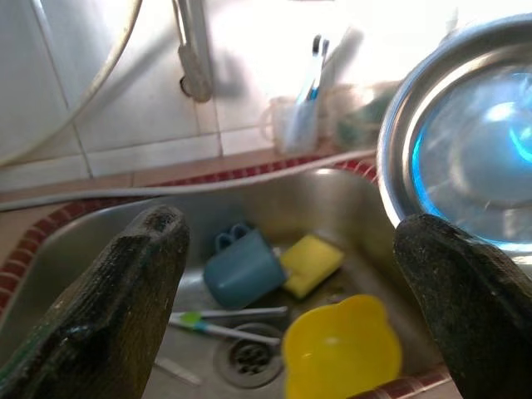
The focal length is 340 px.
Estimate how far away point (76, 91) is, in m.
0.428
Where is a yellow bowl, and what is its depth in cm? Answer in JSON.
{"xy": [341, 353], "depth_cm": 33.0}
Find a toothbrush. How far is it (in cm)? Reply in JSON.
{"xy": [237, 332], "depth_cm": 40.4}
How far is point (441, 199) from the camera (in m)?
0.201
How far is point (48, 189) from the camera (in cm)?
44.1
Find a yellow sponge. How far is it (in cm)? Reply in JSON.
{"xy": [312, 264], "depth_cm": 47.8}
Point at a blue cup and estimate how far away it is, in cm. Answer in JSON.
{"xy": [239, 266], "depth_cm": 41.4}
